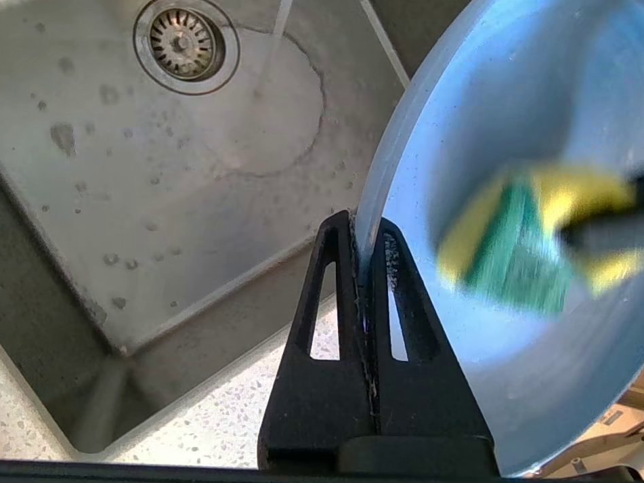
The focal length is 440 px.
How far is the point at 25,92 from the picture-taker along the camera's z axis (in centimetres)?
44.5

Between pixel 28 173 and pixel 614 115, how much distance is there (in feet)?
1.614

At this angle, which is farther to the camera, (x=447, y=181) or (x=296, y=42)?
(x=296, y=42)

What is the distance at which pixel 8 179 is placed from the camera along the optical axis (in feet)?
1.417

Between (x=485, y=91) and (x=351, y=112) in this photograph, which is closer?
(x=485, y=91)

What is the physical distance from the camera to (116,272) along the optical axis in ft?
1.514

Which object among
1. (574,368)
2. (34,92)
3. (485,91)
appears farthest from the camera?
(34,92)

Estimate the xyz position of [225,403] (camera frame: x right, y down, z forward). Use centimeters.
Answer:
(-6.3, 10.6, 28.6)

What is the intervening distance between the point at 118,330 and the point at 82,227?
0.115 meters

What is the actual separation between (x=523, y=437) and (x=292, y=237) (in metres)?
0.362

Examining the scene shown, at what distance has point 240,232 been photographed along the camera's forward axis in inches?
20.02

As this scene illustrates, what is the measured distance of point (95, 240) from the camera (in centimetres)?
45.7

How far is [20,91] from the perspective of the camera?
44.4 centimetres

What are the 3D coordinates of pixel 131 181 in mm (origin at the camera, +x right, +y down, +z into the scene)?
(-207, -65, 474)

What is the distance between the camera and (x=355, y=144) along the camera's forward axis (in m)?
0.566

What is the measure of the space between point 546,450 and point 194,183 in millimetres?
417

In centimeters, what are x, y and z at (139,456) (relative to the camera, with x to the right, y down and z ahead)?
(-11.3, 13.3, 26.6)

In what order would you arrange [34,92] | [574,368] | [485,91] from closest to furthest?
1. [485,91]
2. [574,368]
3. [34,92]

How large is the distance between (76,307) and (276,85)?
1.107 feet

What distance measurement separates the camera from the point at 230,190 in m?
0.509

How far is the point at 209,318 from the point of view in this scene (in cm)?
46.8

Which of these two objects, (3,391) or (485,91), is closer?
(485,91)

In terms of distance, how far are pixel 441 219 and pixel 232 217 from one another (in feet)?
1.202
